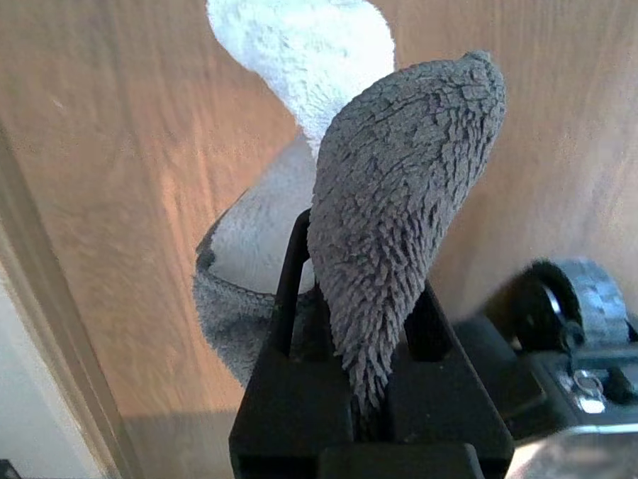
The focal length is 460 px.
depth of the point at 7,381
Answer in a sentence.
In camera coordinates, the point at 7,381 has a depth of 449 mm.
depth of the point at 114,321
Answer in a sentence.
In camera coordinates, the point at 114,321 has a depth of 576 mm.
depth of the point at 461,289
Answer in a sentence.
In camera coordinates, the point at 461,289 has a depth of 604 mm.
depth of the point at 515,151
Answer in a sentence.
In camera coordinates, the point at 515,151 has a depth of 493 mm.
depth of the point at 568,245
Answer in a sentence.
In camera coordinates, the point at 568,245 has a depth of 576 mm.
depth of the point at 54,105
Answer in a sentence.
In camera coordinates, the point at 54,105 has a depth of 414 mm.
